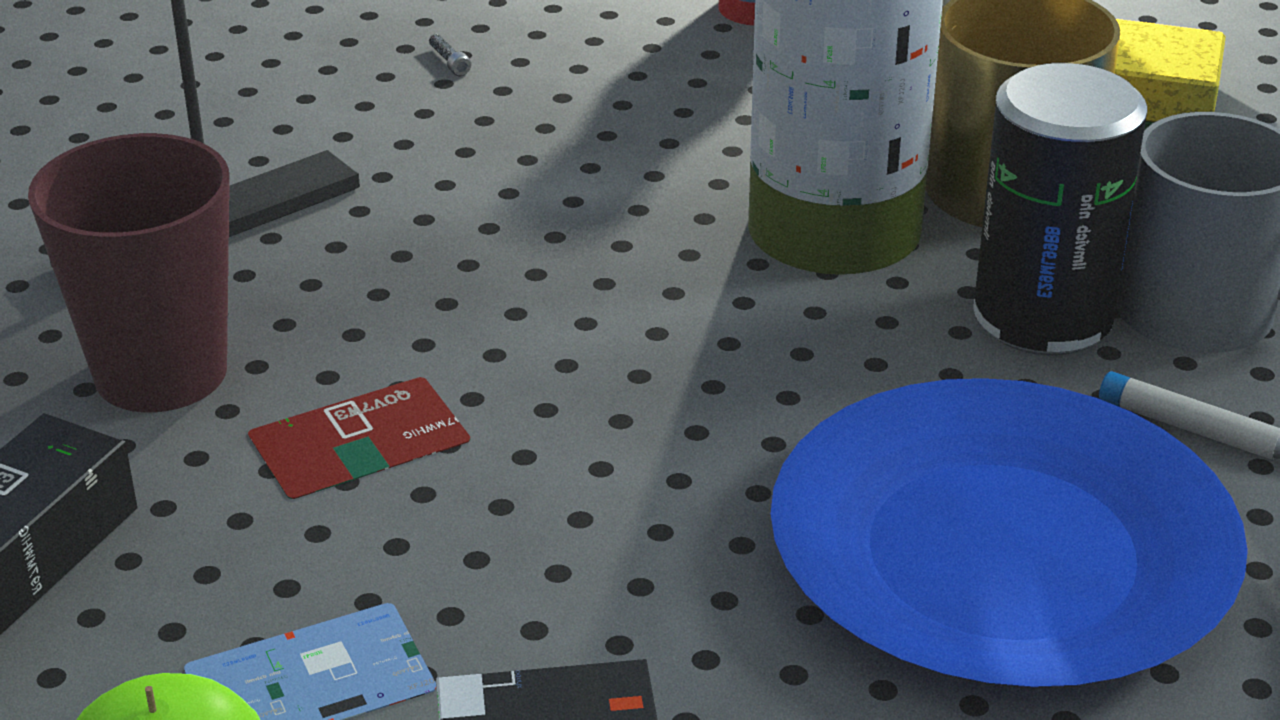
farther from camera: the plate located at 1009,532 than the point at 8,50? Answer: no
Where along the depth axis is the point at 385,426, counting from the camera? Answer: approximately 95 centimetres
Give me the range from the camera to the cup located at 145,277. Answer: approximately 90 centimetres
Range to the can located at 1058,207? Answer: approximately 94 centimetres
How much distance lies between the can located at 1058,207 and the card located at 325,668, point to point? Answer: approximately 38 centimetres
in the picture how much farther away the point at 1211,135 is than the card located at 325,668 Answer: approximately 18 centimetres
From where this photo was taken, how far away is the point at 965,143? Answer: approximately 106 centimetres
